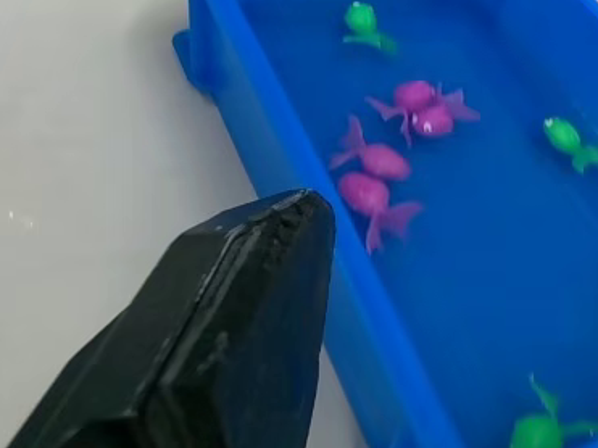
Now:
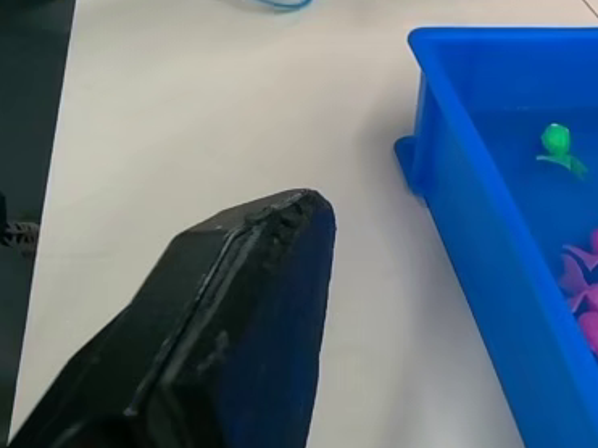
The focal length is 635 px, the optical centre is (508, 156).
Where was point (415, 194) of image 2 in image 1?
[199, 91]
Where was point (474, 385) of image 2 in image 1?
hidden
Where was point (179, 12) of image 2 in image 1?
out of view
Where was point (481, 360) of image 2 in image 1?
hidden
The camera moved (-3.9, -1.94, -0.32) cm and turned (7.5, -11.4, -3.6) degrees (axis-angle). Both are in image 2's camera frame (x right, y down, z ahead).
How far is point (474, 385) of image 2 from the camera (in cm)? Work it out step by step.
In image 1: hidden, so can't triangulate
Depth ≈ 28.3 cm
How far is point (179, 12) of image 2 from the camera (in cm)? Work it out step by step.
In image 1: out of view, so can't triangulate
Depth ≈ 44.1 cm
